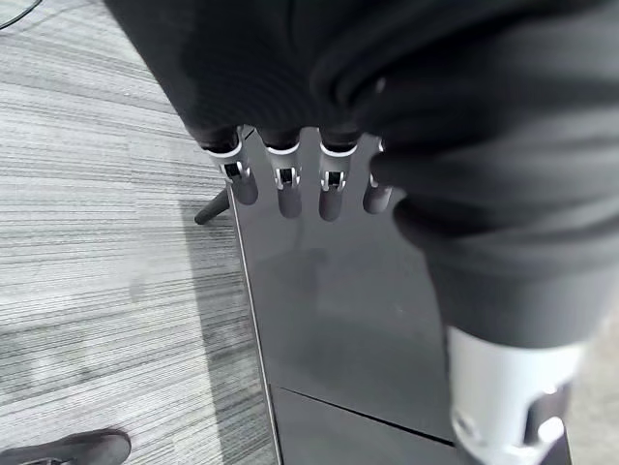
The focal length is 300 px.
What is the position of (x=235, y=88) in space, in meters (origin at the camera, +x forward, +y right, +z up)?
(0.071, -0.019, 0.038)

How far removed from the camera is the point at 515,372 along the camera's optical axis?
66 millimetres

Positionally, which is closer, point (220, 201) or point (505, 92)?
point (505, 92)

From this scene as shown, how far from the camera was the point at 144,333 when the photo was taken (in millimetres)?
571

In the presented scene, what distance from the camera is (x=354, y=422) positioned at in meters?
0.387

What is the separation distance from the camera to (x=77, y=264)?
52.1 cm

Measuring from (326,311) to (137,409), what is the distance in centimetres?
42.3

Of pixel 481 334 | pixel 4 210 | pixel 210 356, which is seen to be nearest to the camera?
pixel 481 334

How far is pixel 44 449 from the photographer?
44.3 cm

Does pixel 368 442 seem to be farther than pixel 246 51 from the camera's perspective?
Yes

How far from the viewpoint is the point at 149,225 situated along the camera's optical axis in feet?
1.973

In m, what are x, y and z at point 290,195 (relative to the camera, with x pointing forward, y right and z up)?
(0.193, -0.017, 0.035)

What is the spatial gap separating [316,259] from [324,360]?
0.462ft

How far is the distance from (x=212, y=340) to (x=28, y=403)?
29.5 cm

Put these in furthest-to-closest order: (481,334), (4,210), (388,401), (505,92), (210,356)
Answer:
(210,356) → (4,210) → (388,401) → (481,334) → (505,92)

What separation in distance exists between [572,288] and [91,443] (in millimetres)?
653

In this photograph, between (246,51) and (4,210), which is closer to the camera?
(246,51)

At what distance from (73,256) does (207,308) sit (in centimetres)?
25.5

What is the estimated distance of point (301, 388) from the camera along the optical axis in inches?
18.15

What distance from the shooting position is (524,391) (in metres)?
0.069

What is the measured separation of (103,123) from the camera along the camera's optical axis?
0.578 metres

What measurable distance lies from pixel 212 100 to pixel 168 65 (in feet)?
0.037

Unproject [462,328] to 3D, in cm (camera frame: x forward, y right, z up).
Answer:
(6.9, 3.4, -1.8)
